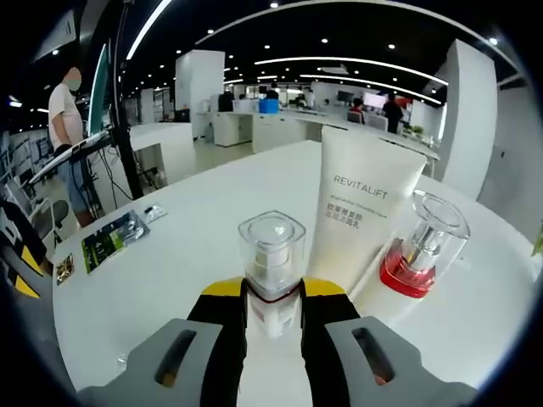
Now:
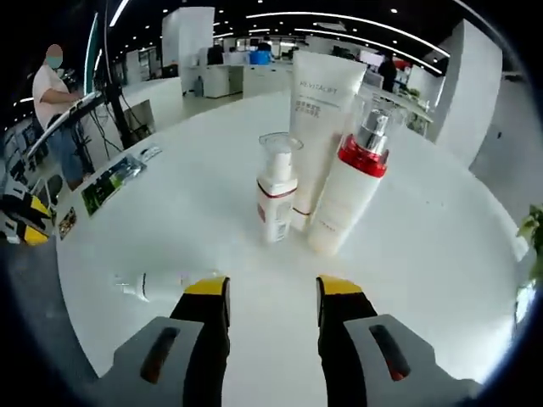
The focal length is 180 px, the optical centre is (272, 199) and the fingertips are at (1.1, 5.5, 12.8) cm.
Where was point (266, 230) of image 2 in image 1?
[268, 329]
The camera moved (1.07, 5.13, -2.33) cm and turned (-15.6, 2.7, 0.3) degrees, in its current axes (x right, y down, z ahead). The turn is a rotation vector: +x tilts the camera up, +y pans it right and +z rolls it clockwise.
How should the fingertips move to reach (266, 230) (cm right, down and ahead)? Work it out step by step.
Same point in image 1: (268, 329)
Lens distortion: too large to triangulate
Depth by eye ≈ 17.6 cm
Right of the camera = (x - centre x) · depth / focal length = (266 - 272) · 17.6 / 180 = -0.6 cm
Down from the camera = (y - centre y) · depth / focal length = (230 - 199) · 17.6 / 180 = 3.0 cm
From the fingertips = (right, down, depth) - fingertips = (-0.6, 3.0, 17.6) - (1.1, 5.5, 12.8) = (-1.7, -2.5, 4.8) cm
Between the fingers? no
